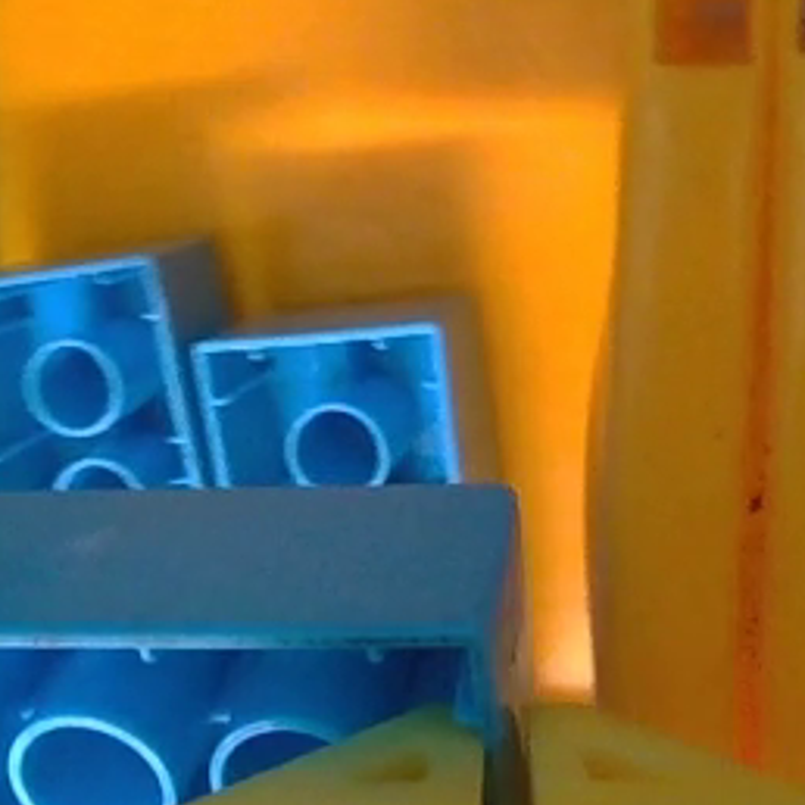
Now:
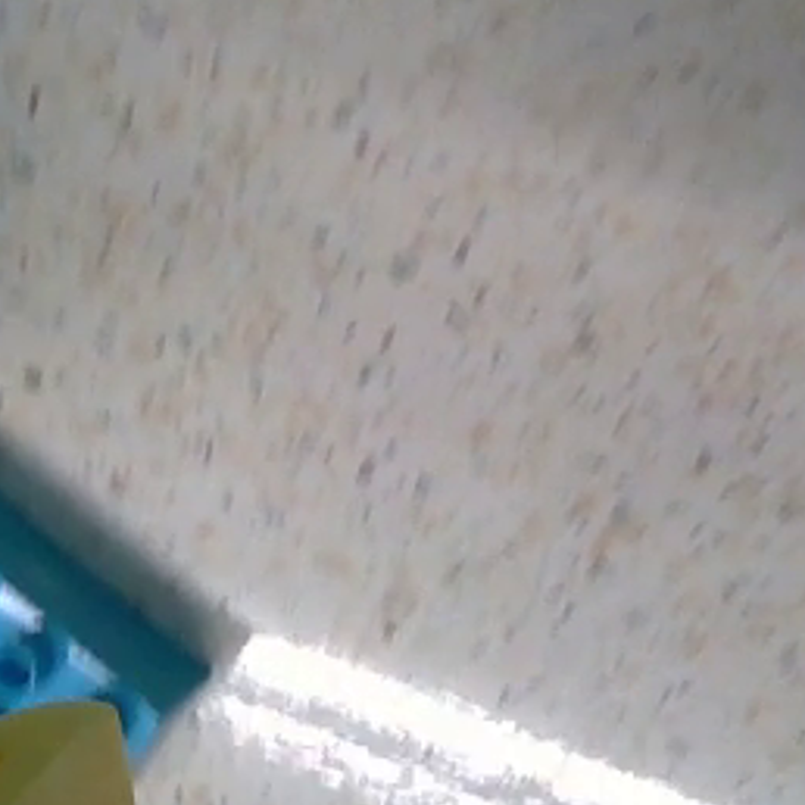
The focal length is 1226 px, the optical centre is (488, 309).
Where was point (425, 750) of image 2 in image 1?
out of view
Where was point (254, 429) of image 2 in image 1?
out of view
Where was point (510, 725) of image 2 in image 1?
out of view
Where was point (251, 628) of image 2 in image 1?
out of view
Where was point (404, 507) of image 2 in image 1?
out of view
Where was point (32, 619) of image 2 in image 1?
out of view
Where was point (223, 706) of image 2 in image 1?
out of view
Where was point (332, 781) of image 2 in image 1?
out of view
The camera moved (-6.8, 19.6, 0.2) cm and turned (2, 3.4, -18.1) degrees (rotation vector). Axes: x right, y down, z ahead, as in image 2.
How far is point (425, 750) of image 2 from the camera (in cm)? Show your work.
Match in image 1: out of view, so can't triangulate
Depth by eye ≈ 20.7 cm
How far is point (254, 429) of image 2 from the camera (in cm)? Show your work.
Match in image 1: out of view, so can't triangulate
Depth by eye ≈ 20.8 cm
